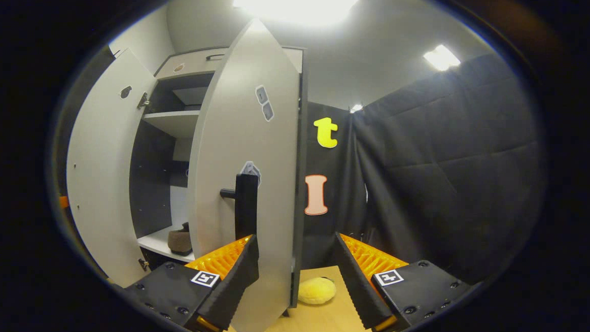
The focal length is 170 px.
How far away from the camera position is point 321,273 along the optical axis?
744 mm

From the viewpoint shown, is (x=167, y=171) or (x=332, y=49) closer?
(x=167, y=171)

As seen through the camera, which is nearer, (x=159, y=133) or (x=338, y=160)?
(x=159, y=133)

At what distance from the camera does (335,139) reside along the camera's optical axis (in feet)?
4.075

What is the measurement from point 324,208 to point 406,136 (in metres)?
0.781

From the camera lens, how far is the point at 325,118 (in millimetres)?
1263

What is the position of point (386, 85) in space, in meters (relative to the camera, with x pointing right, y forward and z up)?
(0.873, 1.185, 0.875)

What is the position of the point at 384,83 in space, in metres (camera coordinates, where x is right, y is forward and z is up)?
(0.862, 1.204, 0.911)

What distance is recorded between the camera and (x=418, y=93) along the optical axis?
70.1 cm

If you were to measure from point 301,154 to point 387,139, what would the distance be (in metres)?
0.836

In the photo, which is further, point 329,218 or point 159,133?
point 329,218

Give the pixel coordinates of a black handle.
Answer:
(245, 205)

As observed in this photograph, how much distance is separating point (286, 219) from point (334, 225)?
3.077 feet

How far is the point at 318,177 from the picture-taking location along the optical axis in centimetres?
113.8

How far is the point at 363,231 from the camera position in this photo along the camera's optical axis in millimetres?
1013

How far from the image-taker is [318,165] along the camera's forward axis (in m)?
1.159

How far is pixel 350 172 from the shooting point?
118.3 cm

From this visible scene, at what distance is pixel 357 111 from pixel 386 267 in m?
1.412
